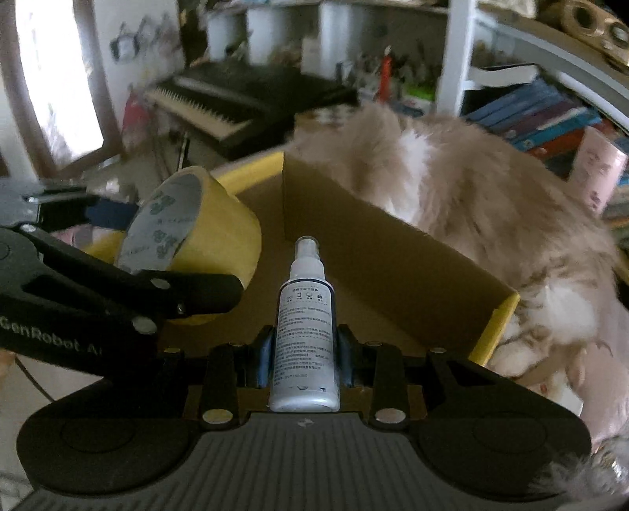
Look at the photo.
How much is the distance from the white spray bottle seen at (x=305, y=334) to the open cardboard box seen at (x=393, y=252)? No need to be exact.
About 14 cm, straight-line.

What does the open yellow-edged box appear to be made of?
The box appears to be made of cardboard.

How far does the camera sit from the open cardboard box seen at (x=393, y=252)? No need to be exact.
Maybe 22 cm.

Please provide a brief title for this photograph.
Robot Gripper Beside a Fluffy Cat

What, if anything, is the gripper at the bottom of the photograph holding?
The gripper is holding a small white spray bottle with a printed label.

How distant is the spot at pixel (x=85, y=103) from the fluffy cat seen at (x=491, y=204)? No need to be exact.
It comes to 275 cm.

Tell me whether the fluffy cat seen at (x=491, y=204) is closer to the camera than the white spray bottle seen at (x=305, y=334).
No.

